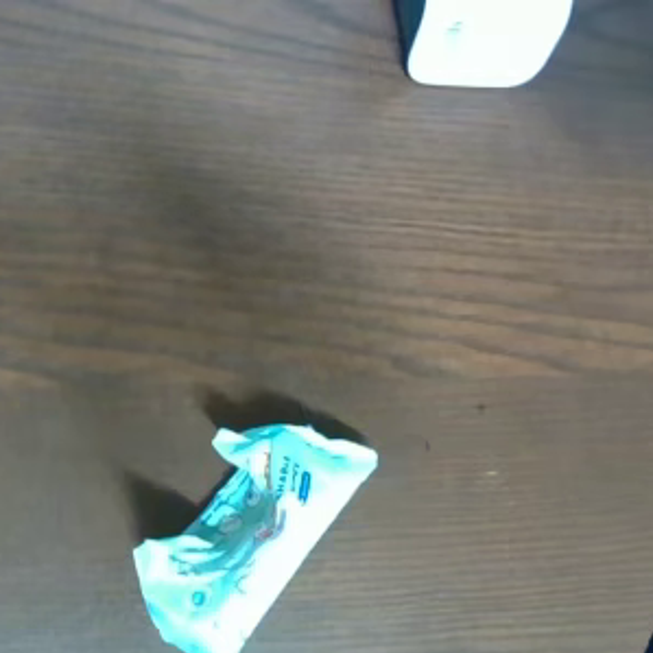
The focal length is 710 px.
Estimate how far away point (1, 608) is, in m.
0.307
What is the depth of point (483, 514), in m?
0.367
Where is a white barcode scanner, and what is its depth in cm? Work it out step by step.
Pixel: (477, 42)
Opposite edges: (405, 43), (555, 43)
Apparent size = 555 - 405 = 150 px
True size ≈ 8.9 cm
Distance = focal length * true size / apparent size = 710 * 8.9 / 150 = 42.1 cm
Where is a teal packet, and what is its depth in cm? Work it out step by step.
Pixel: (215, 571)
Opposite edges: (165, 638), (310, 428)
Apparent size = sqrt((310 - 165)^2 + (638 - 428)^2) = 255 px
True size ≈ 10.8 cm
Distance = focal length * true size / apparent size = 710 * 10.8 / 255 = 30.1 cm
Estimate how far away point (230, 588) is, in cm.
29.1
